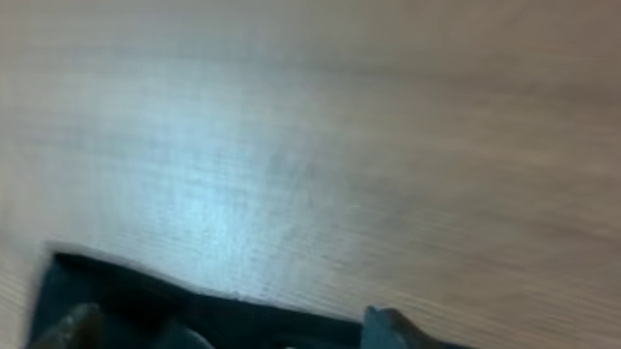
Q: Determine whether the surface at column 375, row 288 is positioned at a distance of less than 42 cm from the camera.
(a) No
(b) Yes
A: b
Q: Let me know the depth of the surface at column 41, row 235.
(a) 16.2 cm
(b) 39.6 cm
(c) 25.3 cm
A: c
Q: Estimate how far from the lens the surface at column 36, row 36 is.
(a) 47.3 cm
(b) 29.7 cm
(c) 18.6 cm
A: b
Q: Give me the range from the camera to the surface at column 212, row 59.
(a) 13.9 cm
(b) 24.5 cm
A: b
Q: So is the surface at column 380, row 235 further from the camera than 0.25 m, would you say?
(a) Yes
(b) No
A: b
